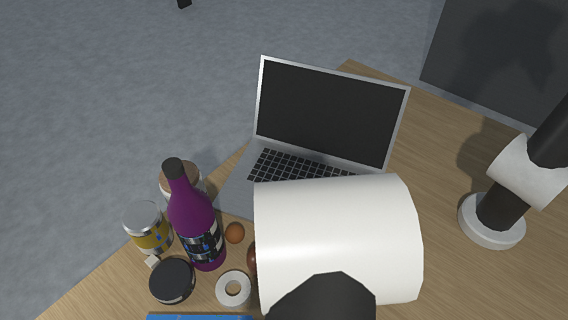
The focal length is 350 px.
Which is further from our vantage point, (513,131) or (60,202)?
(60,202)

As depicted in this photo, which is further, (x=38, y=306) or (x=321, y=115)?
(x=38, y=306)

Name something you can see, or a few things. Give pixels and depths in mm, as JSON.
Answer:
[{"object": "can", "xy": [172, 281], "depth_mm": 673}, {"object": "ball", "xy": [234, 233], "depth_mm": 730}, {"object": "block", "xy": [152, 261], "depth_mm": 714}, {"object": "laptop", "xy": [313, 129], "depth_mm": 878}]

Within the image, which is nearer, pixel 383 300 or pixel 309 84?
pixel 383 300

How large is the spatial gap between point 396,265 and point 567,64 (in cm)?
225.4

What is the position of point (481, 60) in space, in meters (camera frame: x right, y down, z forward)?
(1.204, -0.605, 2.137)

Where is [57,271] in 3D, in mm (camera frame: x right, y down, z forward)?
(-1056, 518, 1632)

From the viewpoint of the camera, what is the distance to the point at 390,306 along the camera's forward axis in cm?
67.0

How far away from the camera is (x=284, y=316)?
0.21m

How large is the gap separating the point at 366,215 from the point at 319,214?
1.18 inches

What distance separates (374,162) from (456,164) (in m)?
0.22

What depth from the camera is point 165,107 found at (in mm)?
2357

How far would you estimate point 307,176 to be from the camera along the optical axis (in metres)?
0.86

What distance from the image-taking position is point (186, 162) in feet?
2.41

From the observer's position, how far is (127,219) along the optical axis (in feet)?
2.22

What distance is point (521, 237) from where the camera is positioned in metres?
0.72

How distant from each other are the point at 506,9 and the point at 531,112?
2.127 ft

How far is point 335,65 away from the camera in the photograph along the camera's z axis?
8.639 feet
